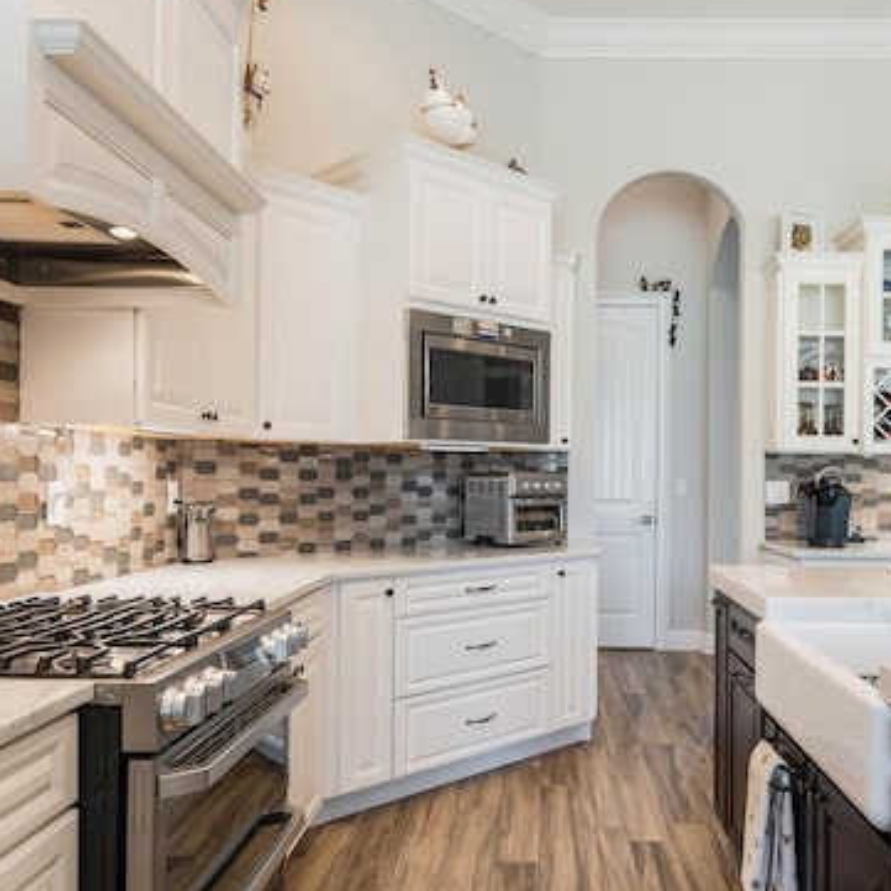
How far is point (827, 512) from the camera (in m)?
3.824
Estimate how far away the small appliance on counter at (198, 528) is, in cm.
283.2
